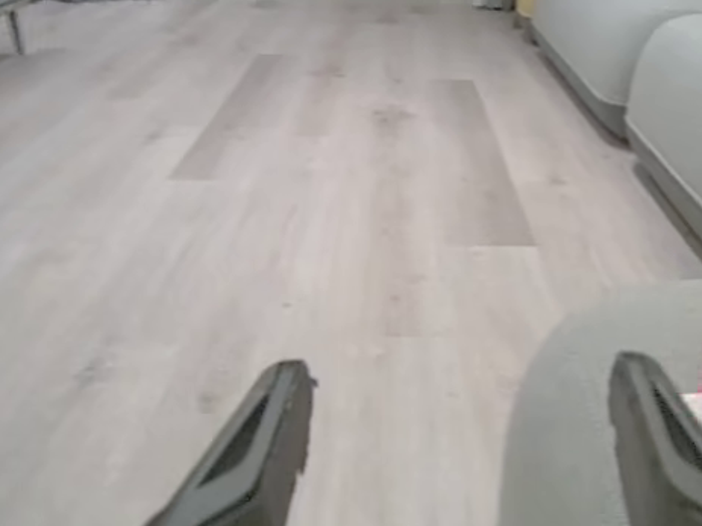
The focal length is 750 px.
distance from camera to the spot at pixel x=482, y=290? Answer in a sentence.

The range from the camera to the spot at pixel x=482, y=290 is 123.4 centimeters.

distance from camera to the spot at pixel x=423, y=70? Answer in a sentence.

The range from the camera to the spot at pixel x=423, y=70 is 261.4 centimeters.

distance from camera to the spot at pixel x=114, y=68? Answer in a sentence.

The range from the camera to the spot at pixel x=114, y=68 is 263.4 centimeters.

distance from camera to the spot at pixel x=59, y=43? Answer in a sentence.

The range from the camera to the spot at pixel x=59, y=43 is 299.5 centimeters.

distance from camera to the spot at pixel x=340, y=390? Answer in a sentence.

The range from the camera to the spot at pixel x=340, y=390 is 100.9 centimeters.

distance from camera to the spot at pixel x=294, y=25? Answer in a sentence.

The range from the camera to the spot at pixel x=294, y=25 is 334.9 centimeters.

